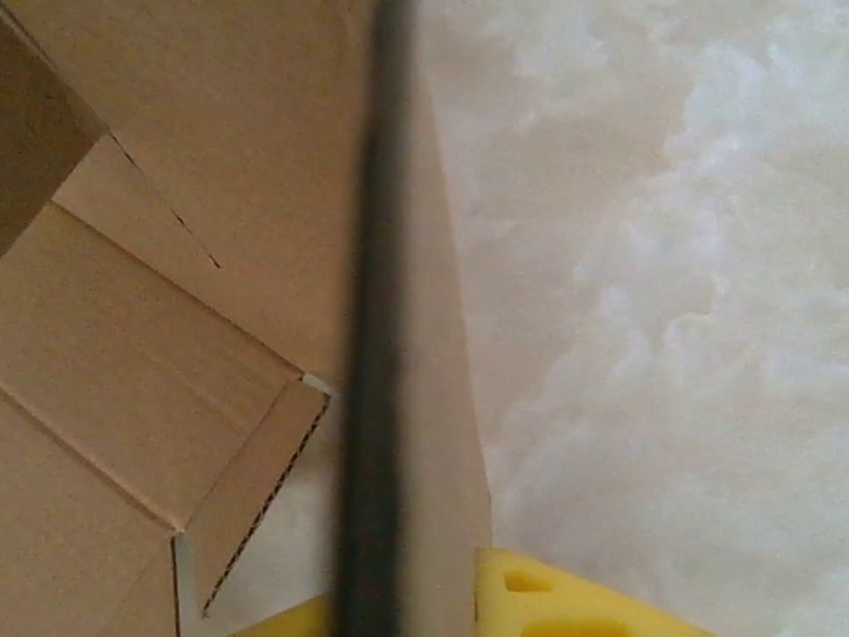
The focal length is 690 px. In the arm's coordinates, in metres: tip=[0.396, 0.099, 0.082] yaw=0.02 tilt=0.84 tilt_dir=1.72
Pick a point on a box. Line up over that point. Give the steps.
Box: pixel (199, 322)
Going straight down, the gripper lands at: (503, 588)
Offset right in the picture ≈ -0.078 m
Offset up in the picture ≈ 0.067 m
Picture right, in the arm's axes = (cos(yaw), sin(yaw)) = (cos(0.02), sin(0.02)) = (1.000, 0.020)
Picture up, in the arm's axes = (-sin(yaw), cos(yaw)) = (-0.020, 1.000)
Move = offset right · picture right + offset up · picture up = -0.078 · (1.000, 0.020) + 0.067 · (-0.020, 1.000) = (-0.079, 0.065) m
New position = tip + move = (0.396, 0.099) + (-0.079, 0.065) = (0.317, 0.164) m
Length of the move = √((-0.079)² + 0.065²) = 0.102 m
Lined up before moving (within 0.02 m)? 0.102 ≥ 0.02, so no
